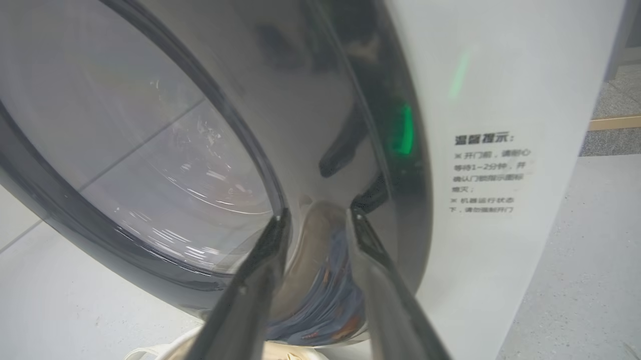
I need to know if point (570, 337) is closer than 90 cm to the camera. yep
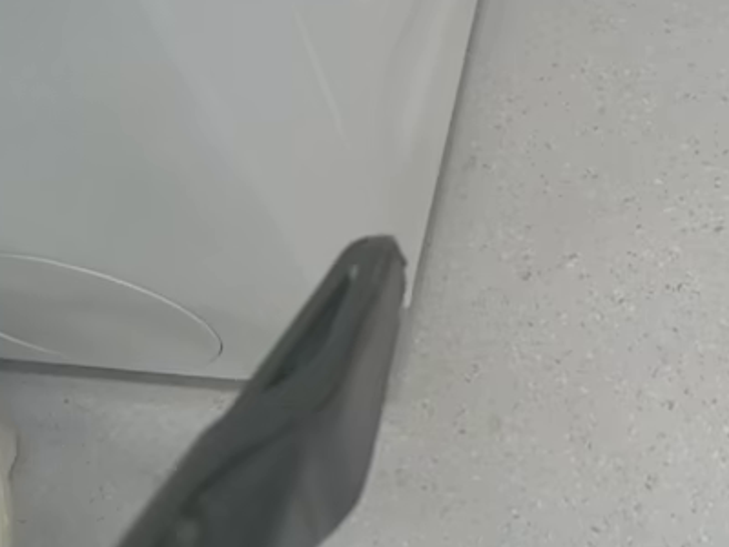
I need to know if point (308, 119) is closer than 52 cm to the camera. yep
